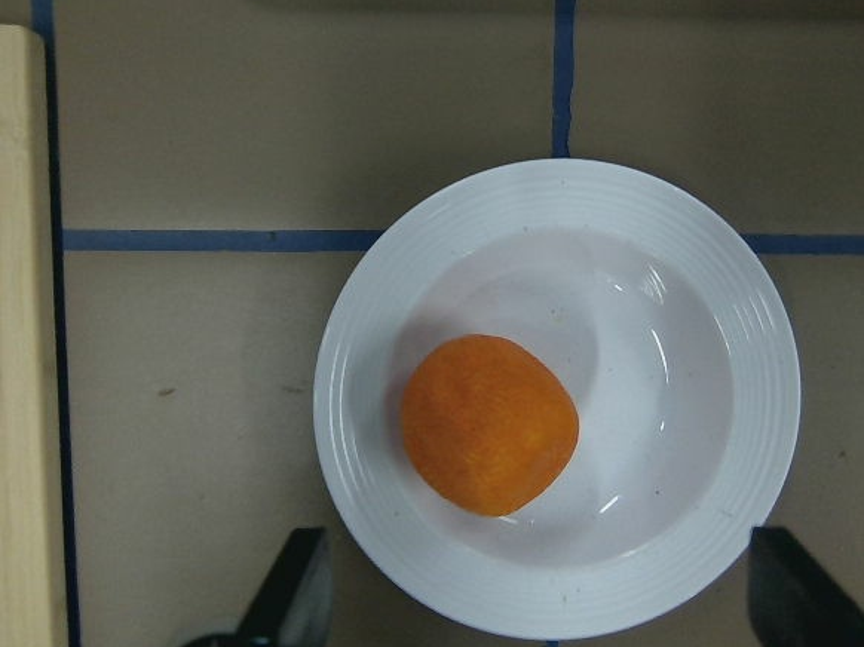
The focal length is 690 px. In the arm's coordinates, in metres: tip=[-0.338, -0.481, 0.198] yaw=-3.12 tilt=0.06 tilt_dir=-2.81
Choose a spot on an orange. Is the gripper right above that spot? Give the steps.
Orange: at (490, 417)
Where the gripper would land: (488, 399)
Error right in the image ≈ 0.001 m
Error up in the image ≈ -0.007 m
Image right, in the arm's axes = (cos(yaw), sin(yaw)) = (cos(-3.12), sin(-3.12)) = (-1.000, -0.022)
Image up, in the arm's axes = (-sin(yaw), cos(yaw)) = (0.022, -1.000)
Move = error right × image right + error up × image up = 0.001 × (-1.000, -0.022) + (-0.007) × (0.022, -1.000) = (-0.001, 0.007) m
Goal = tip + move = (-0.338, -0.481) + (-0.001, 0.007) = (-0.339, -0.474) m
Length of the move = √((-0.001)² + 0.007²) = 0.007 m
Lined up (within 0.02 m)? 0.007 < 0.02, so yes
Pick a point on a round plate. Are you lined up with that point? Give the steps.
Round plate: at (596, 264)
Where the gripper would land: (488, 399)
Error right in the image ≈ 0.057 m
Error up in the image ≈ 0.058 m
Image right, in the arm's axes = (cos(yaw), sin(yaw)) = (cos(-3.12), sin(-3.12)) = (-1.000, -0.022)
Image up, in the arm's axes = (-sin(yaw), cos(yaw)) = (0.022, -1.000)
Move = error right × image right + error up × image up = 0.057 × (-1.000, -0.022) + 0.058 × (0.022, -1.000) = (-0.056, -0.059) m
Goal = tip + move = (-0.338, -0.481) + (-0.056, -0.059) = (-0.394, -0.540) m
Length of the move = √((-0.056)² + (-0.059)²) = 0.081 m
Lined up (within 0.02 m)? 0.081 ≥ 0.02, so no
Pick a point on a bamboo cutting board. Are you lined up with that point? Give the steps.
Bamboo cutting board: at (31, 502)
Where the gripper would land: (488, 399)
Error right in the image ≈ -0.228 m
Error up in the image ≈ -0.058 m
Image right, in the arm's axes = (cos(yaw), sin(yaw)) = (cos(-3.12), sin(-3.12)) = (-1.000, -0.022)
Image up, in the arm's axes = (-sin(yaw), cos(yaw)) = (0.022, -1.000)
Move = error right × image right + error up × image up = -0.228 × (-1.000, -0.022) + (-0.058) × (0.022, -1.000) = (0.227, 0.063) m
Goal = tip + move = (-0.338, -0.481) + (0.227, 0.063) = (-0.111, -0.418) m
Length of the move = √(0.227² + 0.063²) = 0.236 m
Lined up (within 0.02 m)? 0.236 ≥ 0.02, so no
